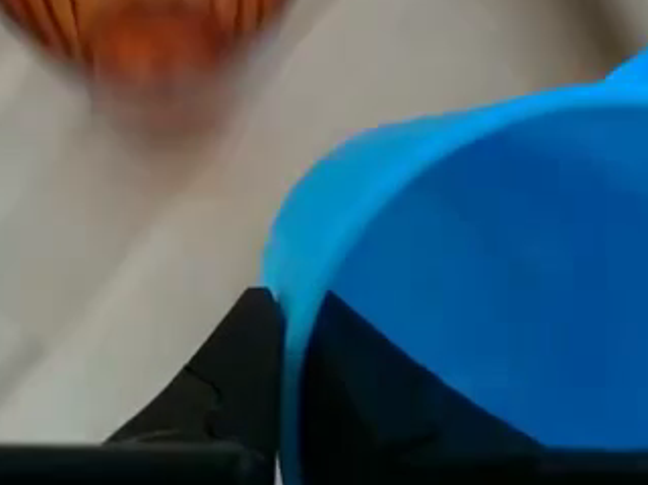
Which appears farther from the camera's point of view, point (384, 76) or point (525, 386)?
point (384, 76)

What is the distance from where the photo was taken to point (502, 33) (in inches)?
12.24

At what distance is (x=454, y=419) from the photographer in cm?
6.8

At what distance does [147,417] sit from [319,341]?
0.096 ft

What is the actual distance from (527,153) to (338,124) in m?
0.165

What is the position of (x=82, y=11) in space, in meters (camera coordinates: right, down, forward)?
(-0.063, -0.061, 0.162)

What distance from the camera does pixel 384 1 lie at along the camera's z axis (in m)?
0.301

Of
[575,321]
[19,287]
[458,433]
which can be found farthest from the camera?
[19,287]

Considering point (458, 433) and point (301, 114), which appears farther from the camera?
point (301, 114)

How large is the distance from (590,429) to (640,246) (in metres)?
0.037

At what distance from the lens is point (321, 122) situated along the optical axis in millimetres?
289

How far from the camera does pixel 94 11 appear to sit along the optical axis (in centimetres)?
16.3

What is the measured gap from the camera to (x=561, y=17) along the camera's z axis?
0.318 metres

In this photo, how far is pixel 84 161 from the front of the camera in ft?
0.871

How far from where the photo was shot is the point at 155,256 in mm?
268

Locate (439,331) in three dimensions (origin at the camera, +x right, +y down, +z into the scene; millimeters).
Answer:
(23, 19, 145)

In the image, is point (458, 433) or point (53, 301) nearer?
point (458, 433)

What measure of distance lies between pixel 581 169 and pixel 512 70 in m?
0.194

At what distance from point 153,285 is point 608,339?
0.178 m

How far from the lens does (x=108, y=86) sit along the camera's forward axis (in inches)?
6.49

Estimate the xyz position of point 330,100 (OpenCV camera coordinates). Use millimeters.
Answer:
(2, -63, 291)

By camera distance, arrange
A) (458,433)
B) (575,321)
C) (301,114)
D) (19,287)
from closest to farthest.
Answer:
1. (458,433)
2. (575,321)
3. (19,287)
4. (301,114)

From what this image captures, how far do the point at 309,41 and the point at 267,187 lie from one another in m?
0.069
